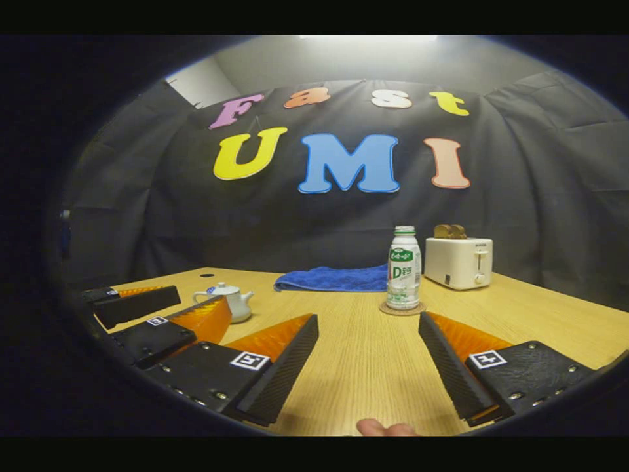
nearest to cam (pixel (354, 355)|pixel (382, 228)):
Pixel (354, 355)
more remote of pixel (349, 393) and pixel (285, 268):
Pixel (285, 268)
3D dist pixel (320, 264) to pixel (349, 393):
57.5 centimeters
